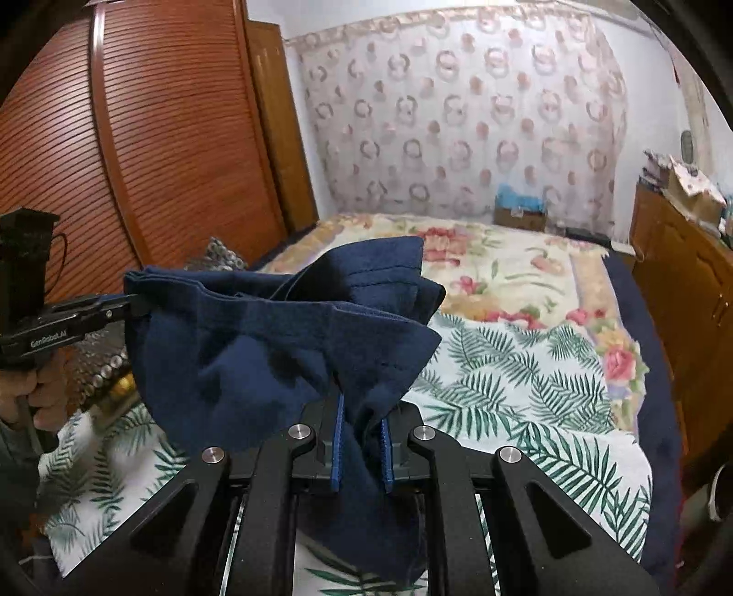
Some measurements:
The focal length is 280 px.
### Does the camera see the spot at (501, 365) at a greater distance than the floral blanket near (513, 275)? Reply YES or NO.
NO

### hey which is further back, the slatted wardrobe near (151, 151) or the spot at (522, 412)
The slatted wardrobe near (151, 151)

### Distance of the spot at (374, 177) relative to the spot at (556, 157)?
129.4cm

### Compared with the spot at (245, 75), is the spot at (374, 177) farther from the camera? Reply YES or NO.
YES

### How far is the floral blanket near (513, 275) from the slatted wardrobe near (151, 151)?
127.8cm

